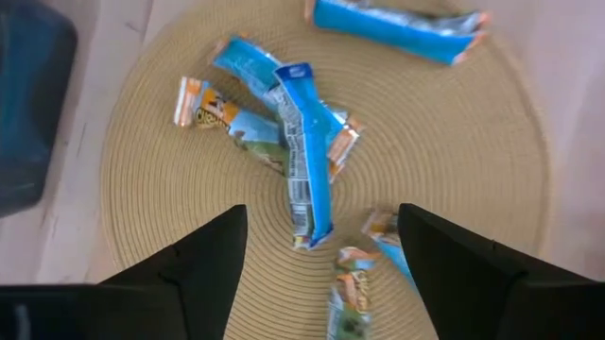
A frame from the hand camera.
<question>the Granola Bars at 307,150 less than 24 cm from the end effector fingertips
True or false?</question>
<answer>True.</answer>
